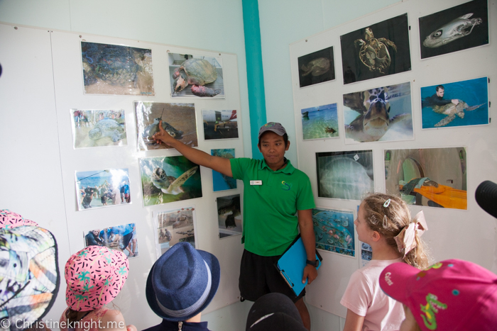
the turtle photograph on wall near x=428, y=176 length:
39 cm
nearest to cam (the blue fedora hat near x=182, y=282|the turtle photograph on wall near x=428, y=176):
the blue fedora hat
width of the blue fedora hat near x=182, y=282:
27 cm
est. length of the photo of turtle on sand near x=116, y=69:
39 cm
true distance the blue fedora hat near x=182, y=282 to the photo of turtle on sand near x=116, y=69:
126 cm
